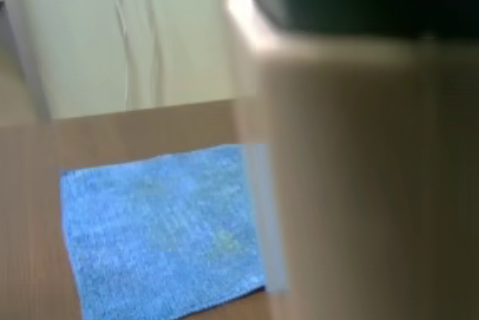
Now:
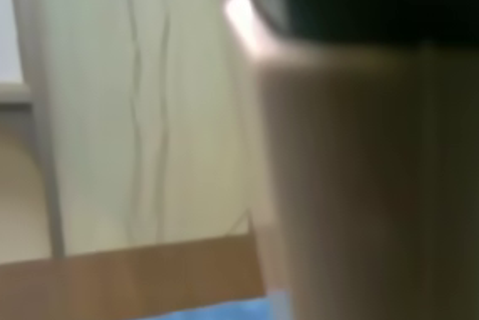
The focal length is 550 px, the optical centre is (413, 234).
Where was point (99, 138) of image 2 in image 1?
[87, 49]
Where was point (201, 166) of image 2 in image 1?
[200, 79]
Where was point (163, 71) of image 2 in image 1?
out of view
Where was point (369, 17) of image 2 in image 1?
on the gripper
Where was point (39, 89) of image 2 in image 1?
out of view
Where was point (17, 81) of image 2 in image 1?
out of view
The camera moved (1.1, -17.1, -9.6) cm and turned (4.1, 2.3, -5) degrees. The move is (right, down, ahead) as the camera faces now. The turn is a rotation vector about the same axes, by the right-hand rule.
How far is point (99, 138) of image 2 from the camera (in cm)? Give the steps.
In image 1: (87, 49)
Lens distortion: small
Without the rotation = (87, 49) rotated by (-4.1, -2.3, 5) degrees = (80, 60)
Shift in y = 60 − 138 = -78 px
Pixels from centre = 60 − 234 = -174 px
Depth = (focal length × move down − pixels from centre × move ahead) / shift = (550 × (-17.1) − (-174) × (-9.6)) / (-78) = (-9405 − 1670.4) / (-78) = -11075.4 / (-78) = 142.0 cm
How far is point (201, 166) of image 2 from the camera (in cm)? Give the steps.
In image 1: (200, 79)
Lens distortion: small
Without the rotation = (200, 79) rotated by (-4.1, -2.3, 5) degrees = (191, 100)
Shift in y = 100 − 166 = -66 px
Pixels from centre = 100 − 234 = -134 px
Depth = (focal length × move down − pixels from centre × move ahead) / shift = (550 × (-17.1) − (-134) × (-9.6)) / (-66) = (-9405 − 1286.4) / (-66) = -10691.4 / (-66) = 162.0 cm
